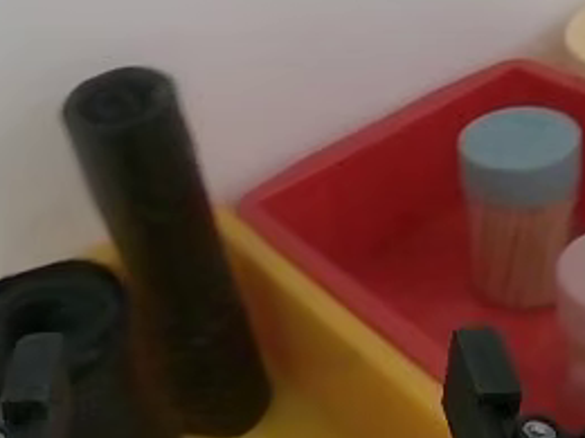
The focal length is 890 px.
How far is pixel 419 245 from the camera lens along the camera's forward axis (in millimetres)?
471

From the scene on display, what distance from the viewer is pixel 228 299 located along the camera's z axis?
13.88 inches

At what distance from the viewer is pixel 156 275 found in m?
0.329

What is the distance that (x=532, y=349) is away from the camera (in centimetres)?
40.0

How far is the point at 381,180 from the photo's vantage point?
0.451m

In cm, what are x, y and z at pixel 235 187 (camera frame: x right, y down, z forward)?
(-2.8, -1.5, 42.8)

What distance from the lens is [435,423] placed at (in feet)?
0.959

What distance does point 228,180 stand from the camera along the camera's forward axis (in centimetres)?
42.3

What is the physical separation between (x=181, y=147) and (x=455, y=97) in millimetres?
199

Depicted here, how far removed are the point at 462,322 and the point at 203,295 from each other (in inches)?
5.53

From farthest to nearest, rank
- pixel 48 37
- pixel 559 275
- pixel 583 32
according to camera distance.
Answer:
1. pixel 583 32
2. pixel 48 37
3. pixel 559 275

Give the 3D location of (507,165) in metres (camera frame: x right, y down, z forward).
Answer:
(0.088, -0.022, 0.376)

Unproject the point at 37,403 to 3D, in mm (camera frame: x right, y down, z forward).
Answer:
(-46, 33, 155)

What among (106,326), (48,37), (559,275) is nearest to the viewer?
(106,326)

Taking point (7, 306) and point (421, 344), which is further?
point (421, 344)

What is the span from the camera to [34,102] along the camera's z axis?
357mm

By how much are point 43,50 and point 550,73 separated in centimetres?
25.1

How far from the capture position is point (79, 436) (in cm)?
20.4

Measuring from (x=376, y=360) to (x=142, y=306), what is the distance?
0.309ft

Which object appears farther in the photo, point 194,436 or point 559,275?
point 194,436

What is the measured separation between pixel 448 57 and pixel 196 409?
227mm

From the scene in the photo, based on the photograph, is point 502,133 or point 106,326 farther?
point 502,133

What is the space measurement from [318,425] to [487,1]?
237 mm
